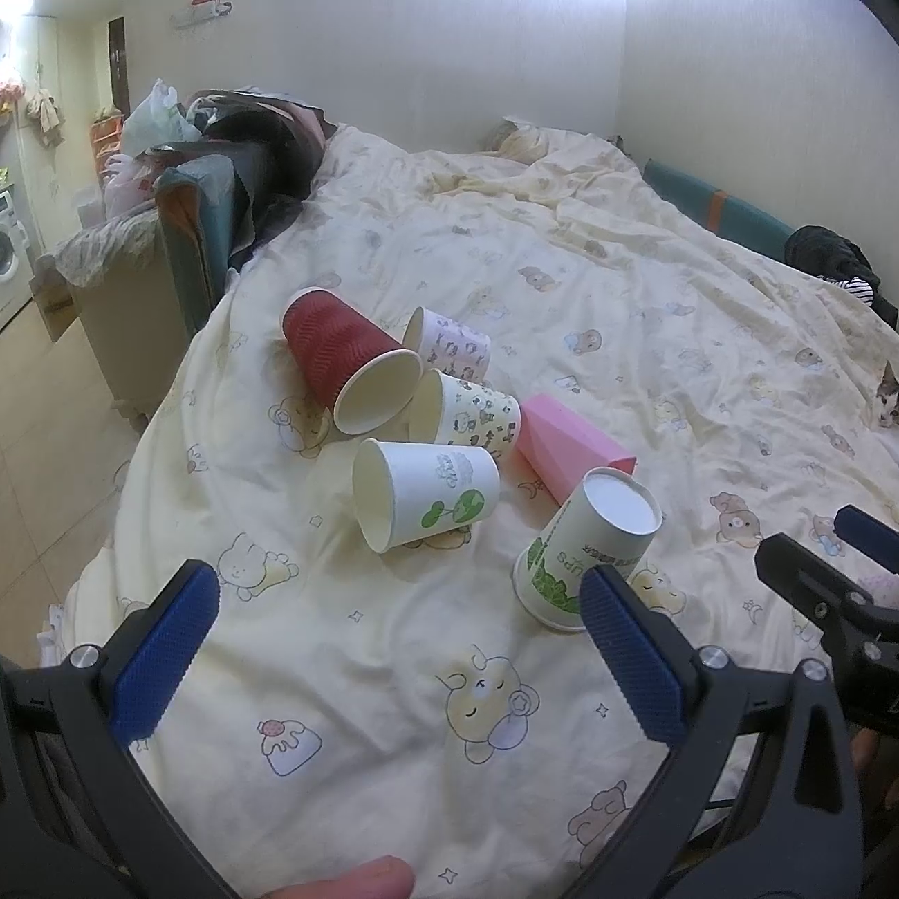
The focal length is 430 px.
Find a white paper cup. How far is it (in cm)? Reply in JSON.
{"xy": [412, 491], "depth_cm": 24.1}
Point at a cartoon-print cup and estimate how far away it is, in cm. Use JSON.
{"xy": [450, 410], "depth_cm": 29.7}
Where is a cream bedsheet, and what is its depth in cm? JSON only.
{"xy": [331, 722], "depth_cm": 16.8}
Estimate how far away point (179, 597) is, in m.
0.084
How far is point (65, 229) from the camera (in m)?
0.746
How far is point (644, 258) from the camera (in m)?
0.700
